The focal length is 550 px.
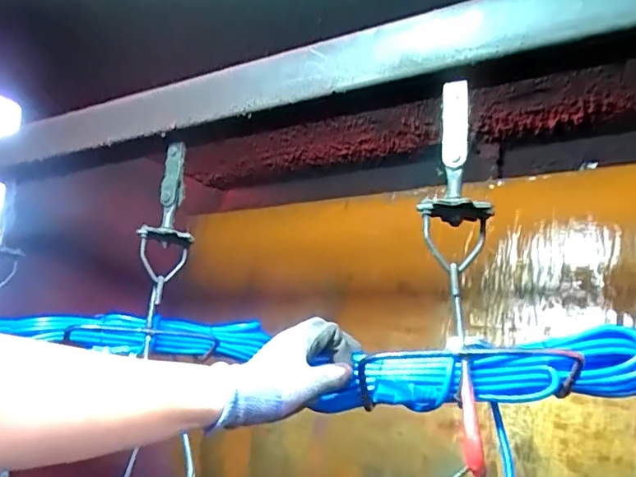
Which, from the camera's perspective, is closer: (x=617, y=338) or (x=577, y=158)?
(x=617, y=338)

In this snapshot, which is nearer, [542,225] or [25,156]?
[25,156]

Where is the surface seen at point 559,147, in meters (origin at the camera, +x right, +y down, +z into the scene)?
(0.606, -0.228, 1.375)

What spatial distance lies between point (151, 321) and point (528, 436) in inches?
33.08

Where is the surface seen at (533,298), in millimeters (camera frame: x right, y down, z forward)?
(474, 133, 1208)

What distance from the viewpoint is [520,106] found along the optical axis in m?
1.176

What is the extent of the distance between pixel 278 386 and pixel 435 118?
2.927 ft

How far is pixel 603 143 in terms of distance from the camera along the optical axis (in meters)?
1.322

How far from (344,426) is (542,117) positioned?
863 mm

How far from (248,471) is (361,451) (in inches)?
14.64

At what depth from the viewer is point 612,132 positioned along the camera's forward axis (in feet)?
4.182

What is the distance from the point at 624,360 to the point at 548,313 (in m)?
0.709

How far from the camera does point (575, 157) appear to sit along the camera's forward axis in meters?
1.404

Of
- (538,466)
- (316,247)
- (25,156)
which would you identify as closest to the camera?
(25,156)

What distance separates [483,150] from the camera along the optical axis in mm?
1348

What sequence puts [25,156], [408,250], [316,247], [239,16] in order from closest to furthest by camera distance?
[239,16] → [25,156] → [408,250] → [316,247]

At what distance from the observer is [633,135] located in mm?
1273

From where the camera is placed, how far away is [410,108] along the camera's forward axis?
1.212 m

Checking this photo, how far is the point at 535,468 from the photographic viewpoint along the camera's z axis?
1.138 metres

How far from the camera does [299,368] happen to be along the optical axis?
52.9 centimetres

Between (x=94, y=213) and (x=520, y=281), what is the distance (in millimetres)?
1058

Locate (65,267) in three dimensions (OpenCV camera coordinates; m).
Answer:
(-0.627, 0.073, 1.361)

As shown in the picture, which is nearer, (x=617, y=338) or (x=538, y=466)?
(x=617, y=338)
